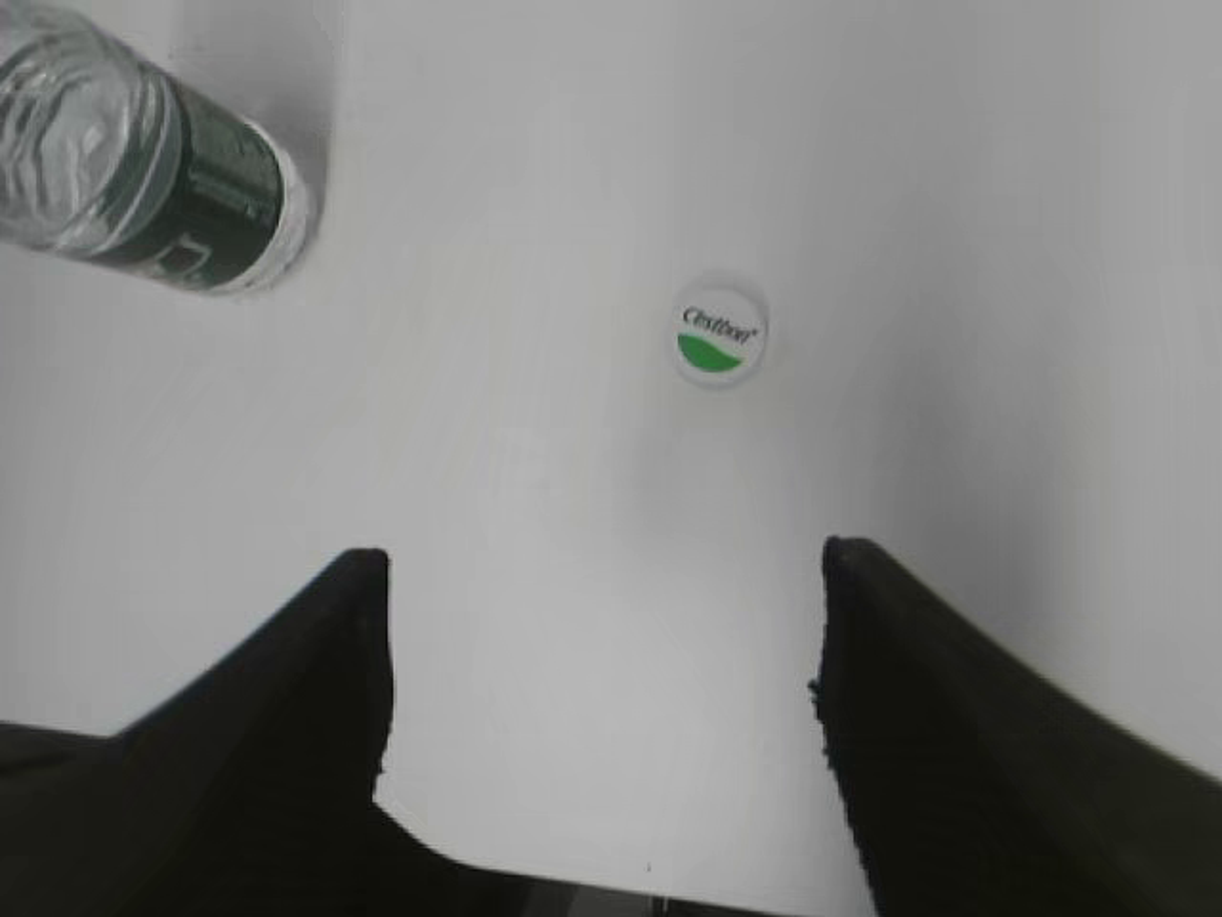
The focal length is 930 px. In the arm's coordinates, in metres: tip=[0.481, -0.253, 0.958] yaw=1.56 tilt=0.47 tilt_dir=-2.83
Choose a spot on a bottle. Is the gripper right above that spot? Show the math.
Bottle: at (134, 176)
Spot straight below the gripper: (685, 510)
Gap right in the image ≈ -0.123 m
Gap up in the image ≈ 0.086 m
Image right, in the arm's axes = (cos(yaw), sin(yaw)) = (cos(1.56), sin(1.56)) = (0.011, 1.000)
Image up, in the arm's axes = (-sin(yaw), cos(yaw)) = (-1.000, 0.011)
Move = gap right × image right + gap up × image up = -0.123 × (0.011, 1.000) + 0.086 × (-1.000, 0.011) = (-0.087, -0.122) m
Target = tip + move = (0.481, -0.253) + (-0.087, -0.122) = (0.394, -0.375) m
Distance to move = √((-0.087)² + (-0.122)²) = 0.150 m
Lined up (within 0.02 m)? 0.150 ≥ 0.02, so no
